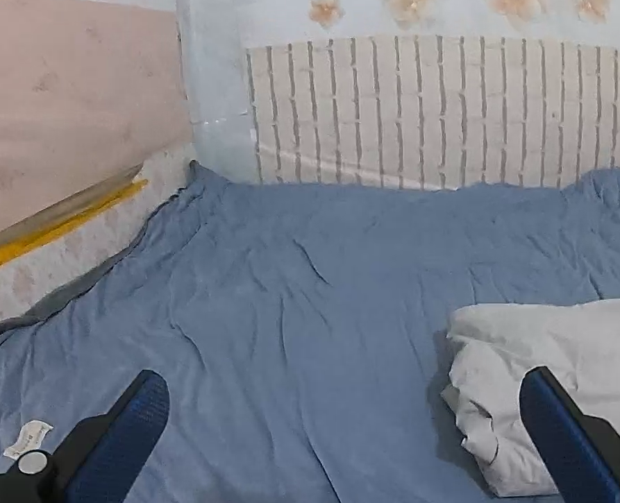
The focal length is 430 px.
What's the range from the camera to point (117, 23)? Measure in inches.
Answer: 44.9 inches
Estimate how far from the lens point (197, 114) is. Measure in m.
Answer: 1.681 meters
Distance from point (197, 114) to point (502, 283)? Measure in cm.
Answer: 135.1 centimeters
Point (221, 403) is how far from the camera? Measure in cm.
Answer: 59.4 centimeters
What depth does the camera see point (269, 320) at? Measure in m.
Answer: 0.827 meters
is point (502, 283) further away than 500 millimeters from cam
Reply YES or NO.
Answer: YES
